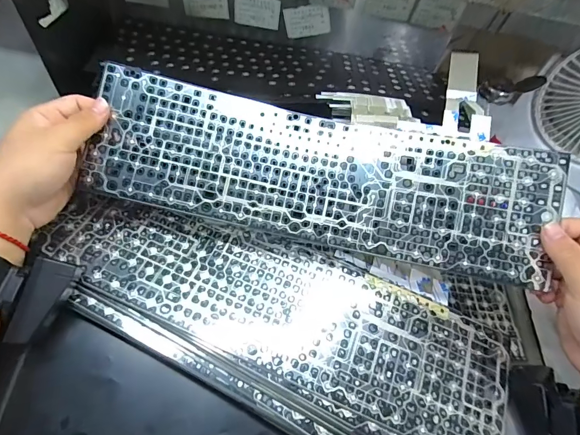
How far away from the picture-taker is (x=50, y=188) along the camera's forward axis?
0.297 meters

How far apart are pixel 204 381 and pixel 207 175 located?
18.4cm

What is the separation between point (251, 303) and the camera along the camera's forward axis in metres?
0.326

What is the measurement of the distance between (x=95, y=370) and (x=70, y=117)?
225 millimetres

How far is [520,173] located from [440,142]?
73 mm

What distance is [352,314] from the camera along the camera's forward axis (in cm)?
33.0

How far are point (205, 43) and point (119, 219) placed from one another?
0.281m

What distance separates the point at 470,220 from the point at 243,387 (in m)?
0.247

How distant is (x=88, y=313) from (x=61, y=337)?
0.029m

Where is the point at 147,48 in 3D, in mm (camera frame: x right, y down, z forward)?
(-190, -225, 461)

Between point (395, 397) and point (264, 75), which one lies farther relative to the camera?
point (264, 75)

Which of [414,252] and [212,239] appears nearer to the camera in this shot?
[414,252]

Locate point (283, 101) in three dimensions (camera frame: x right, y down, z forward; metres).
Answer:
(-0.008, -0.139, 0.418)

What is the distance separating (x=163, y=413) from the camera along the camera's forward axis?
0.286 meters

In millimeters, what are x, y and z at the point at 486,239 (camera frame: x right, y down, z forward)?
(174, 19, 309)

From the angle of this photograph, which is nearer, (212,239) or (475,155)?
(475,155)

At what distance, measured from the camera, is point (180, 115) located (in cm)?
33.5

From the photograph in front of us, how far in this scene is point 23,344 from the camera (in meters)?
0.275

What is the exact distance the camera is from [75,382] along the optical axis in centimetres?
29.3

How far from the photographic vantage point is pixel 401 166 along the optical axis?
33.0 centimetres

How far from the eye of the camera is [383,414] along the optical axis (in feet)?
0.959
